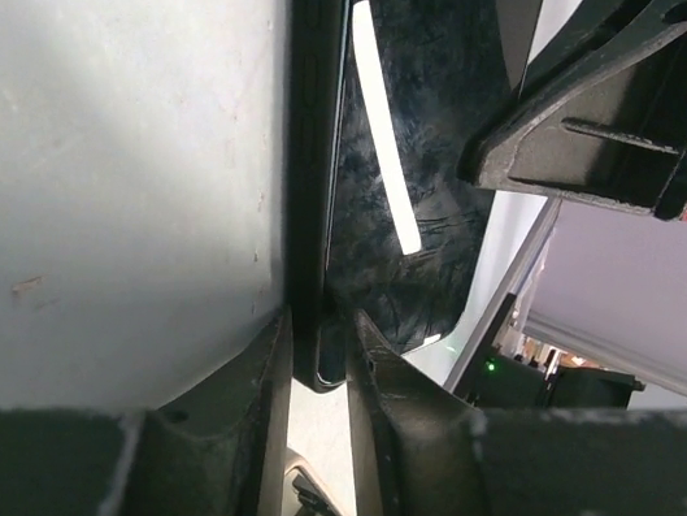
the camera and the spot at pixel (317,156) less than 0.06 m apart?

no

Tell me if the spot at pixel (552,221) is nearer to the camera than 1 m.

yes

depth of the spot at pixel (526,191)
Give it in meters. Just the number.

0.173

